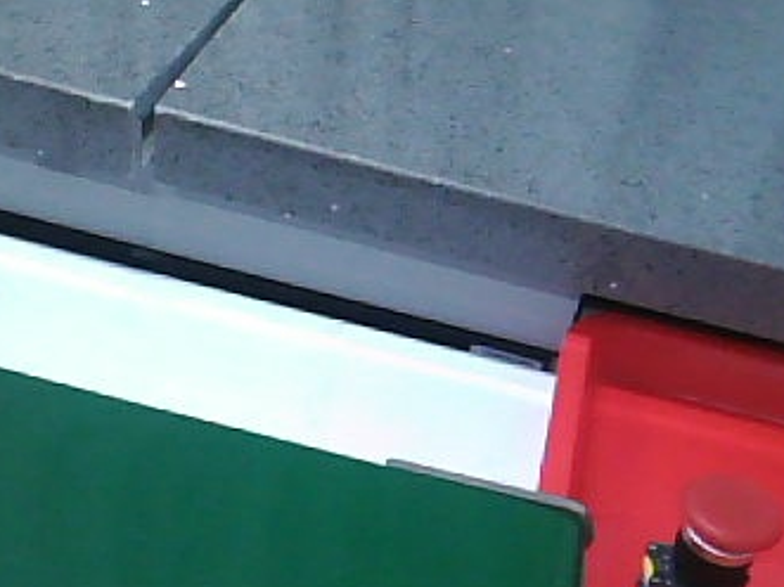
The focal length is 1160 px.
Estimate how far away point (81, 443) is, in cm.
40.9
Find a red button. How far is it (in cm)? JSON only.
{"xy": [733, 514], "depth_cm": 42.6}
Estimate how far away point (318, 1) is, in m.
0.67
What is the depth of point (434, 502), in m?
0.42
